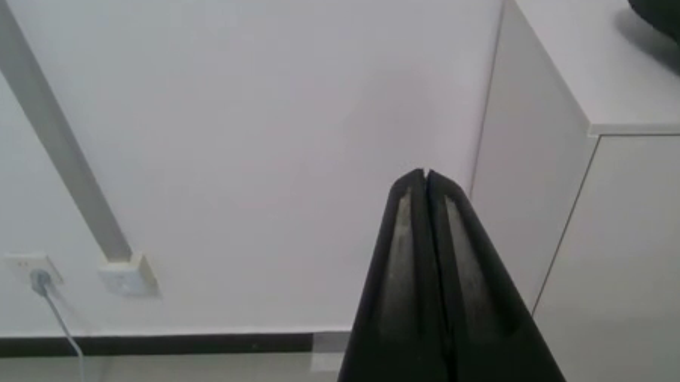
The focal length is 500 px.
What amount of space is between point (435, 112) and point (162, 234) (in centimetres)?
43.5

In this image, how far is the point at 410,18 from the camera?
52.3 centimetres

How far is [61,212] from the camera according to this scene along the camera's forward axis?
721 millimetres

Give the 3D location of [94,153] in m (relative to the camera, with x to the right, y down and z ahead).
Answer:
(-0.307, -0.047, 0.651)

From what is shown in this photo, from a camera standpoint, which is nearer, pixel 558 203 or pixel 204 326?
pixel 558 203

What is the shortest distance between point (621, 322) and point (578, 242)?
0.145 m

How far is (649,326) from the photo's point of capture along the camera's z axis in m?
0.451

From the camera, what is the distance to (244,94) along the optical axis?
0.588 m

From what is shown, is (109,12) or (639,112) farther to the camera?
(109,12)

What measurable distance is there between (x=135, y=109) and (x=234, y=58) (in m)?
0.143

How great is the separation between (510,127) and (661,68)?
155 millimetres

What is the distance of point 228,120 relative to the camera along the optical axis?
61.1 cm

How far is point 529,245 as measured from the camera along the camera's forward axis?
1.421 ft

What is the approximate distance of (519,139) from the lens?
45.7cm

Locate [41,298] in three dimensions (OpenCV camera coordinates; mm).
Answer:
(-496, 180, 862)

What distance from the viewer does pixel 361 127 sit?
611 mm

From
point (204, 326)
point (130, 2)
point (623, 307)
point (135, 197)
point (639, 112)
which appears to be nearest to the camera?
point (639, 112)

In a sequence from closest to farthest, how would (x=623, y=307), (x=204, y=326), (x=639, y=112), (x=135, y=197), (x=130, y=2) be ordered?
(x=639, y=112) < (x=623, y=307) < (x=130, y=2) < (x=135, y=197) < (x=204, y=326)

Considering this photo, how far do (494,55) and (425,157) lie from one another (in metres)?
0.158

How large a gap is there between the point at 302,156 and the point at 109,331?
549mm

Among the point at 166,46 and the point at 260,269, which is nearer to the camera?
the point at 166,46

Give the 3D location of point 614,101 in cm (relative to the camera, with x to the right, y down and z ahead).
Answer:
(18.3, -6.0, 31.6)

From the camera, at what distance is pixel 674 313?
1.430 ft
